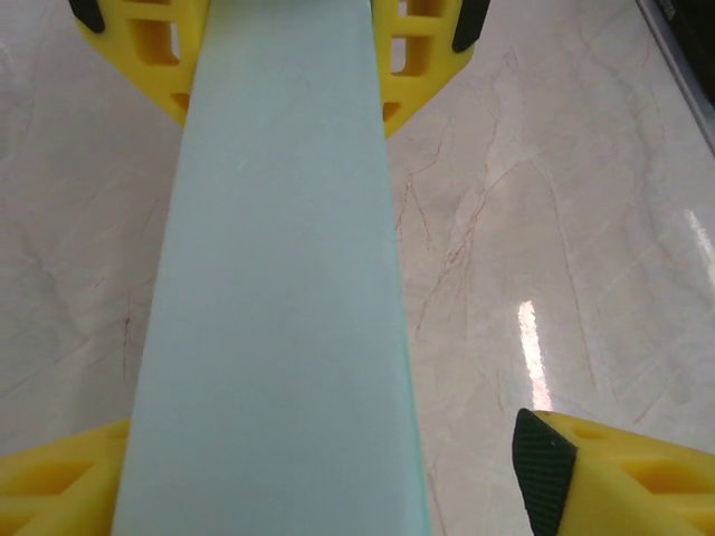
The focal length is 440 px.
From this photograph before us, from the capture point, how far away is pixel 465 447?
0.16 meters

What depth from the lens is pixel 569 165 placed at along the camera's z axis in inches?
8.77

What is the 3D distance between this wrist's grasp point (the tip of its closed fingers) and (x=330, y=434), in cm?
4.1

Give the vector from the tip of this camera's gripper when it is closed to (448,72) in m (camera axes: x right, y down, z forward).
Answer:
(0.023, -0.083, 0.013)

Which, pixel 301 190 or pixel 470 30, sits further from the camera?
pixel 470 30

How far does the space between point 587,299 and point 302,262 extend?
16.2 cm

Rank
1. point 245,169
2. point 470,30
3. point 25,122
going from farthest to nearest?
point 25,122 → point 470,30 → point 245,169

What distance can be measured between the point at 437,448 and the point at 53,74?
278mm

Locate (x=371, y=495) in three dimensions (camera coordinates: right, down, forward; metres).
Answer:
(0.002, 0.027, 0.051)

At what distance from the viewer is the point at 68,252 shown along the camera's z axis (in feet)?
0.62

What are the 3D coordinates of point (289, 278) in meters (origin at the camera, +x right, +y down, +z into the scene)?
(-0.009, 0.001, 0.066)

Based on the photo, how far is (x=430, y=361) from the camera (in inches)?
6.78

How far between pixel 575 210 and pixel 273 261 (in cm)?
18.8

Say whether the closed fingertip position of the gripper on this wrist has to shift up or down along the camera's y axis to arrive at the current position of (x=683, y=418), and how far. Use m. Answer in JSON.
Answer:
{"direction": "down", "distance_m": 0.021}

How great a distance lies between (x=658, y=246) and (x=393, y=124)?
15.9 centimetres

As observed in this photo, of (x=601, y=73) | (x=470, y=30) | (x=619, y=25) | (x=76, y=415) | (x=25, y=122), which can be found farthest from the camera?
(x=619, y=25)

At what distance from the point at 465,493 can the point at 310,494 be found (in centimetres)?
11.9

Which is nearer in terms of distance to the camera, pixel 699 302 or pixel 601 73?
pixel 699 302

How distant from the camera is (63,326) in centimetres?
17.4

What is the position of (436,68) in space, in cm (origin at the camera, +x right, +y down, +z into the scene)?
(2.1, -4.8, 10.5)

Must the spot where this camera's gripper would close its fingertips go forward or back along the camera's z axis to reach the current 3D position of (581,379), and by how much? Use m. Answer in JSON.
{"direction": "forward", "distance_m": 0.078}

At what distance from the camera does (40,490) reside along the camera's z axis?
0.07 m

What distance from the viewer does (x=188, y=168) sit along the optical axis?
0.253ft

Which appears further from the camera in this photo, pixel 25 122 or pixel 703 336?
pixel 25 122

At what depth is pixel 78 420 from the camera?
0.16m

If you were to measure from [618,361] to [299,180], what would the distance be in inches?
6.36

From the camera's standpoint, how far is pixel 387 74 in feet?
0.35
